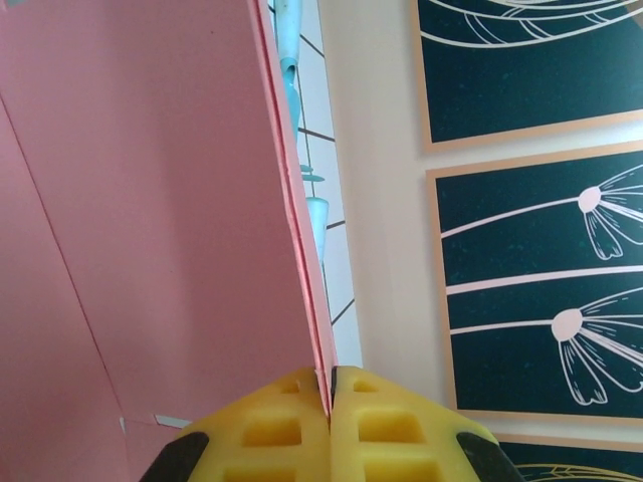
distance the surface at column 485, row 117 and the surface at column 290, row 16 26.0 cm.
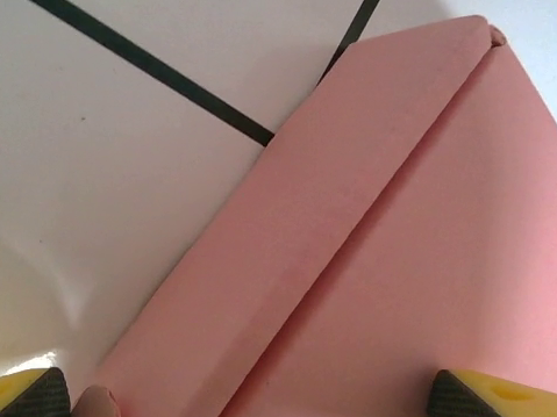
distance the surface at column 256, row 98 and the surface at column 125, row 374 6.8 cm.
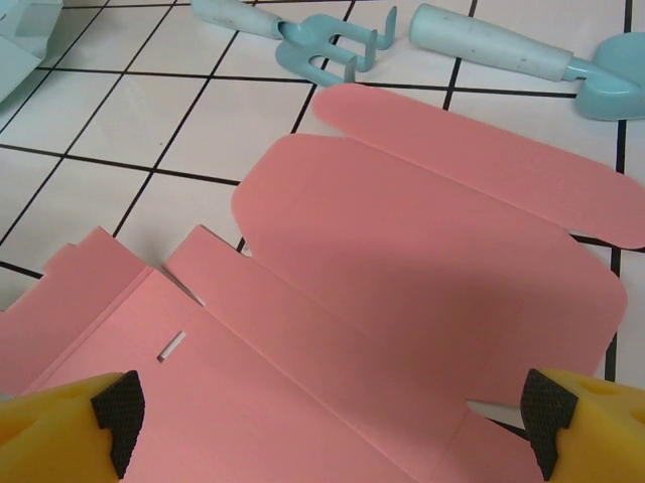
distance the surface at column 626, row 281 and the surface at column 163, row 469 24.4 cm.
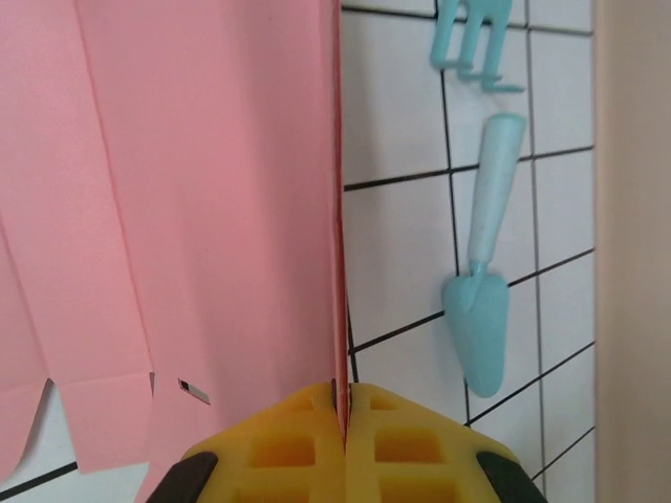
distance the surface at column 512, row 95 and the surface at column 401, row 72 11.4 cm.
